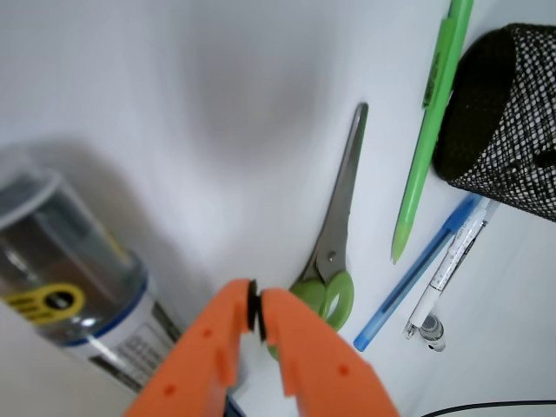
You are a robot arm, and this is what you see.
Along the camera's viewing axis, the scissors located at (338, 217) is 12.5 cm out.
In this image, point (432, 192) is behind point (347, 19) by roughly 9.0 cm.
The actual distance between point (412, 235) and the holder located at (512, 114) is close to 8.6 cm.
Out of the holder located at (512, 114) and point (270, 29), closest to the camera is point (270, 29).
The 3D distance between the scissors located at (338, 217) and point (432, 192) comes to 8.8 cm.
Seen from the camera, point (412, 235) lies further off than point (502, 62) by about 6.1 cm.
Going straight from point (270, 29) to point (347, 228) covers 8.3 cm.
